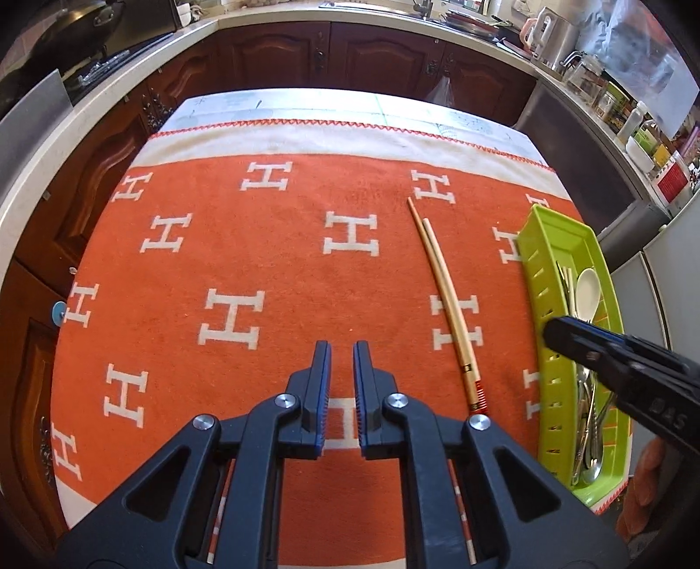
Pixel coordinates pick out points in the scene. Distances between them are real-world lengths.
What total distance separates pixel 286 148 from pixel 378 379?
269 mm

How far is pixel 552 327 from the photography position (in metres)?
0.121

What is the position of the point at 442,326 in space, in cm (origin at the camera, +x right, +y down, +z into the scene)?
(7.7, 4.0, 19.8)

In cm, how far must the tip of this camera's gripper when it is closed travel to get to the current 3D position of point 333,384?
5.7

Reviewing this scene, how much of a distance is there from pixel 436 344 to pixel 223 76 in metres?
0.964

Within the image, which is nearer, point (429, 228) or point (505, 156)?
point (429, 228)

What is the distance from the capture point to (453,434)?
0.219 ft

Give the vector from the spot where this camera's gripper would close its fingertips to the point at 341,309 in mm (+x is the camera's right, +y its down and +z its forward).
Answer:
(-1, -10, 67)

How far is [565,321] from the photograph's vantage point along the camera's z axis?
0.113 m

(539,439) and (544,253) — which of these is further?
(544,253)

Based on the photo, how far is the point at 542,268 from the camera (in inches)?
7.90

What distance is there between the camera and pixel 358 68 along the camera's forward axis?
0.683 m

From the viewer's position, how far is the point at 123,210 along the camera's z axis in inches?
8.68

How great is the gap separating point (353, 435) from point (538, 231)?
24.0 centimetres

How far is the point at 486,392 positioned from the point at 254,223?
0.240 metres

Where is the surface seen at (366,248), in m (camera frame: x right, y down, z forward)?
(0.019, -0.022, 0.224)

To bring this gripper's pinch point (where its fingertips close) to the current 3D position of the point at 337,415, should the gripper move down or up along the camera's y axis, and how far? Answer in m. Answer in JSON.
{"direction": "down", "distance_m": 0.058}

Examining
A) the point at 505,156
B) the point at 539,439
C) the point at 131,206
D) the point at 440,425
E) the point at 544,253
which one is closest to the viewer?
the point at 440,425

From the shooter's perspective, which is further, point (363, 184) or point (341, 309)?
point (363, 184)

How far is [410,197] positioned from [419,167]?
0.055 meters

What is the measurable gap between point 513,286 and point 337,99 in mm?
357

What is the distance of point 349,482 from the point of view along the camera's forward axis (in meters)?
0.140

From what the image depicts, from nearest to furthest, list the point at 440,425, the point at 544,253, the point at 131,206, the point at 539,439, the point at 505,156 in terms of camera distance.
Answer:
the point at 440,425, the point at 539,439, the point at 544,253, the point at 131,206, the point at 505,156

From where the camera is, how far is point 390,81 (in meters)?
0.722

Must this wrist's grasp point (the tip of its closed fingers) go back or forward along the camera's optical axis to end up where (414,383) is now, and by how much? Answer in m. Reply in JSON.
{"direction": "forward", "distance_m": 0.046}

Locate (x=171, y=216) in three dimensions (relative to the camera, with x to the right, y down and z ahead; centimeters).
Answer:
(-16.8, -5.8, 22.2)

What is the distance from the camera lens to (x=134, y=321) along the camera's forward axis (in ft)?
0.563
